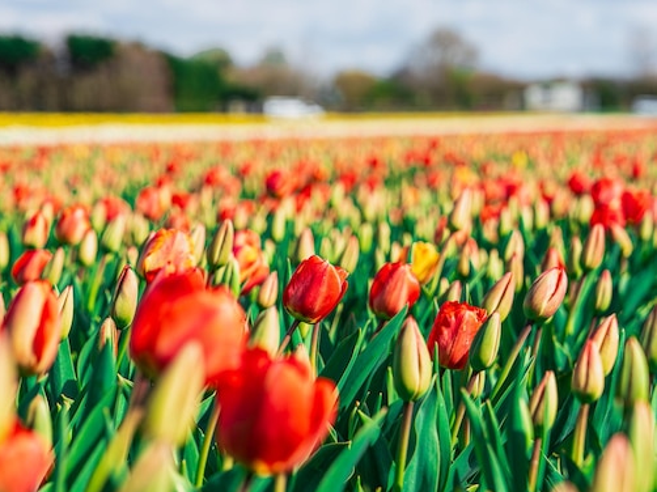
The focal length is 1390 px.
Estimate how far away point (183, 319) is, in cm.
73.6
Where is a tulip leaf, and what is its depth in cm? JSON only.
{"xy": [368, 361], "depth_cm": 106.9}
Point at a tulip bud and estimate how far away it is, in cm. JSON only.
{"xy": [614, 490], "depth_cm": 70.9}
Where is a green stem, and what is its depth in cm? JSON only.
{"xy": [402, 452], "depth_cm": 95.0}
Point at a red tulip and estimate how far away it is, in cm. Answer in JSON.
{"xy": [274, 411], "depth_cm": 72.1}
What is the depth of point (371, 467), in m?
1.012
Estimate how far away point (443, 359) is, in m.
1.080
